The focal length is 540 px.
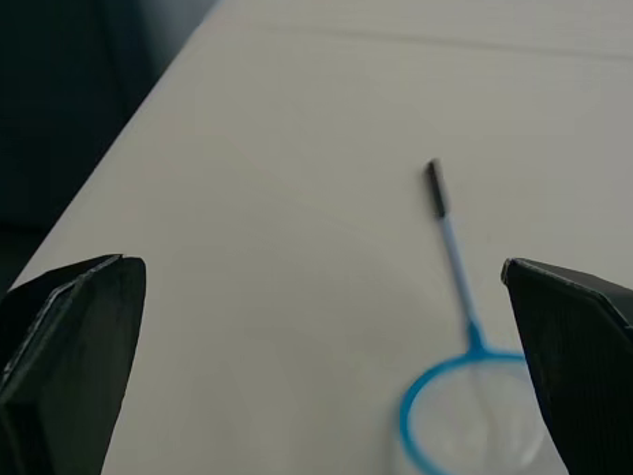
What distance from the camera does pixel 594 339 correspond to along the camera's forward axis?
0.241ft

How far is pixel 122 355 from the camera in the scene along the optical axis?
8.9 centimetres

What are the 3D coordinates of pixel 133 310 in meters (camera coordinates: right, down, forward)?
(-0.033, 0.013, 0.097)

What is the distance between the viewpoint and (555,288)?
85 mm

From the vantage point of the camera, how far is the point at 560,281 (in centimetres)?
8.5

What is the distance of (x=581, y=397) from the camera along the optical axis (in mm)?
75

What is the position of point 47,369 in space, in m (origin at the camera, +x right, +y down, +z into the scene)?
(-0.032, 0.016, 0.062)

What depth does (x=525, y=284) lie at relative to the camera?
0.317ft

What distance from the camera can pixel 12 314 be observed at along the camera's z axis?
6.9 centimetres

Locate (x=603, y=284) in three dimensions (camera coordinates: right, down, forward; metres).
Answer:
(0.043, 0.007, 0.080)

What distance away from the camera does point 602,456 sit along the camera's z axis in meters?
0.071

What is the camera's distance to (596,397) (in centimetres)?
7.2
